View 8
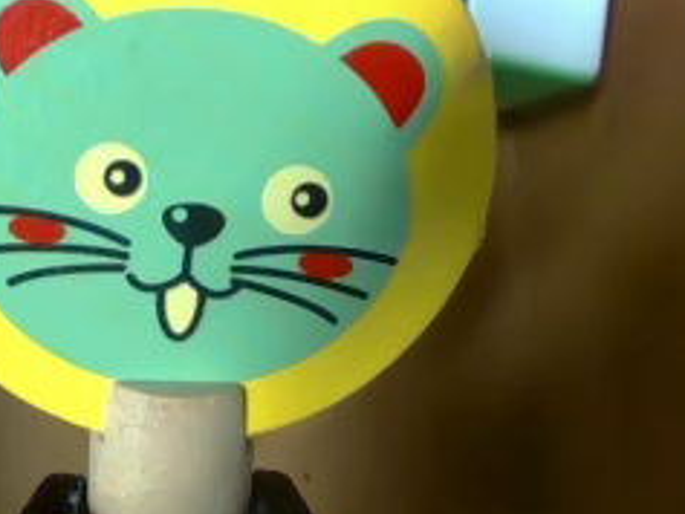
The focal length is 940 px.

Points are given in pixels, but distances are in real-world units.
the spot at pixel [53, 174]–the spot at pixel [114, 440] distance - 0.025 meters
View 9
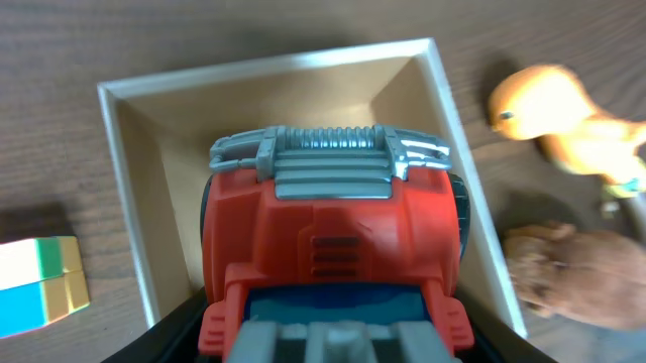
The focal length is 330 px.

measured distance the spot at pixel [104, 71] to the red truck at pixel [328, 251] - 0.278 meters
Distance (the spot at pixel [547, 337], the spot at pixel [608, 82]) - 0.298 meters
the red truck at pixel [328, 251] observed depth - 0.061 meters
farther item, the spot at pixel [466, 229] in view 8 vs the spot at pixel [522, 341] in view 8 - The spot at pixel [522, 341] in view 8
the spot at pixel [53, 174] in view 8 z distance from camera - 0.077 meters
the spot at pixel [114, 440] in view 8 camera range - 0.084 meters
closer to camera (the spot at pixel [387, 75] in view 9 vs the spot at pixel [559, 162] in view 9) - The spot at pixel [387, 75] in view 9
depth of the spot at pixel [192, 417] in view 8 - 0.084 meters
